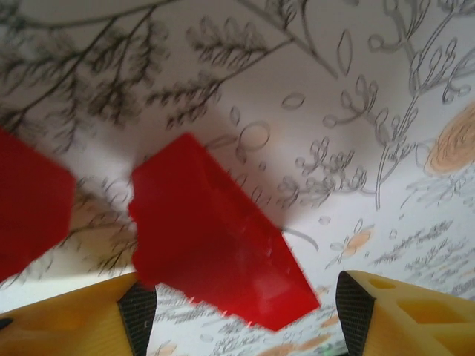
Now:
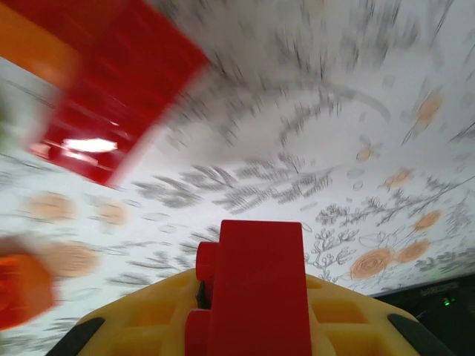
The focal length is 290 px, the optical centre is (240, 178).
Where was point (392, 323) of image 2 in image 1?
on the gripper
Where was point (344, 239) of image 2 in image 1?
[247, 341]
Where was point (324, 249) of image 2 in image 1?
[225, 351]
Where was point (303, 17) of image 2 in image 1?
[238, 156]
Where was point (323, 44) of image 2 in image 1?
[258, 184]
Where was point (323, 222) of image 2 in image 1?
[228, 332]
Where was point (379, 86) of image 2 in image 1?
[314, 223]
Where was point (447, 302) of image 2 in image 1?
out of view
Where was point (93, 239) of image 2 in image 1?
out of view
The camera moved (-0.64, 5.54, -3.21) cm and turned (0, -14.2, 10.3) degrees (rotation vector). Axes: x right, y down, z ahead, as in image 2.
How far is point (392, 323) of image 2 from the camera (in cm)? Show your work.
Same point in image 1: it moves with the camera, so can't triangulate
Depth by eye ≈ 5.9 cm
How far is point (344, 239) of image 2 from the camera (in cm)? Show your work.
Same point in image 1: (247, 341)
Lens distortion: small
With the camera's turn undone = (247, 341) rotated by (0, 14.2, -10.3) degrees = (352, 339)
Disparity in y = 339 − 239 = 100 px
Pixels from centre = 339 − 178 = 161 px
Depth = (focal length × move down − pixels from centre × move ahead) / disparity = (290 × 5.54 − 161 × (-3.21)) / 100 = (1606.6 − (-516.81)) / 100 = 2123.41 / 100 = 21.2 cm
